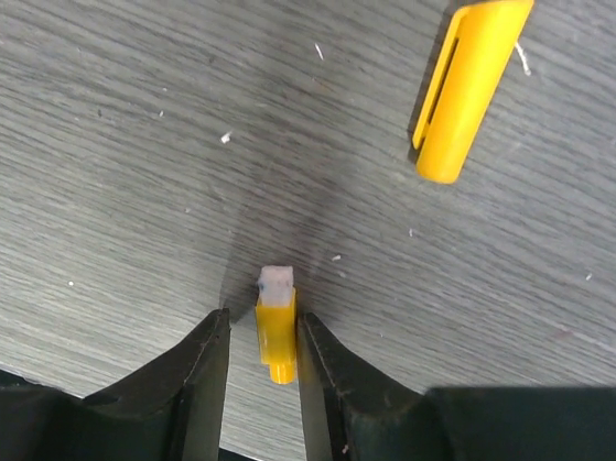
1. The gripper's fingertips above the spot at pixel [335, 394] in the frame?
Yes.
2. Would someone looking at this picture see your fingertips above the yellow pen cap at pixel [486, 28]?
No.
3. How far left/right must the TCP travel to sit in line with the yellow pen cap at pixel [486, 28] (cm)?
Right: 5.0 cm.
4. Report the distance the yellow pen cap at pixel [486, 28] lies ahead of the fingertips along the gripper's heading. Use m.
Approximately 0.018 m.
